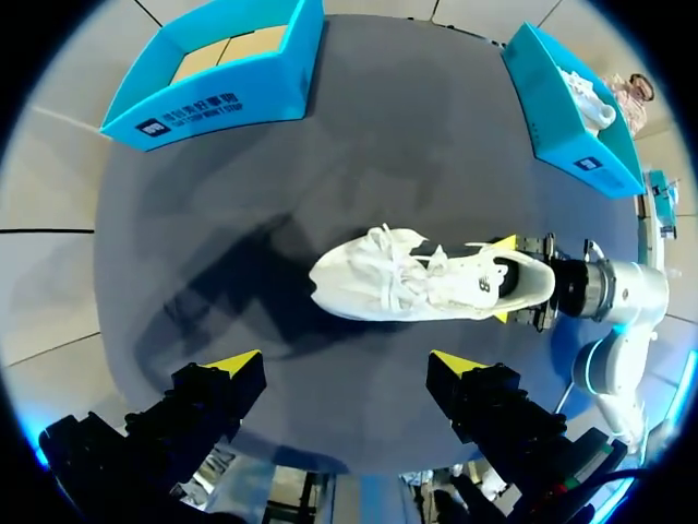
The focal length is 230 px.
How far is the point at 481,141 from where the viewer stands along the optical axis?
0.284 meters

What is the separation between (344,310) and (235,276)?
175mm

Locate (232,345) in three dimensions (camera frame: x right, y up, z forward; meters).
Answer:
(-0.179, -0.123, 0.316)

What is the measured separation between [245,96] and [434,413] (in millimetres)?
554

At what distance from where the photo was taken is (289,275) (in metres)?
0.306

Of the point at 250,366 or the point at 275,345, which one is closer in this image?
the point at 250,366

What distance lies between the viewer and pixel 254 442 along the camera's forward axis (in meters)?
0.329

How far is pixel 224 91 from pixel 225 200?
0.163m

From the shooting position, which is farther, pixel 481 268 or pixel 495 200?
pixel 495 200

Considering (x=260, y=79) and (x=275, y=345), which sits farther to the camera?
(x=275, y=345)

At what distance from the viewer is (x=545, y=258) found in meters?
0.227

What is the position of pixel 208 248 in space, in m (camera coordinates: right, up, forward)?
(-0.211, 0.029, 0.307)

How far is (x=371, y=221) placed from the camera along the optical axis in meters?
0.298

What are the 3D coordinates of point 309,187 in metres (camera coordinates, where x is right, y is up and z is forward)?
(-0.051, 0.108, 0.297)

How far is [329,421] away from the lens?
0.320 meters

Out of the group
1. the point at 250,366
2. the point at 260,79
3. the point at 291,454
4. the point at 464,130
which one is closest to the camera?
the point at 250,366

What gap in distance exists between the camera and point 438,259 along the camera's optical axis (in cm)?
22.0

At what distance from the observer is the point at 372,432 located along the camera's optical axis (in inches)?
12.57

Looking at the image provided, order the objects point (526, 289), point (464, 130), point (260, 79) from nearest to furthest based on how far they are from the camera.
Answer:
point (260, 79) < point (526, 289) < point (464, 130)

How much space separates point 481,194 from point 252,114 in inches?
14.10

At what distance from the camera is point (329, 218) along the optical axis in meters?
0.299

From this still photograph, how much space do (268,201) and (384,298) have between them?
0.671 feet

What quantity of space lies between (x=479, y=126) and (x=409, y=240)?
0.831ft
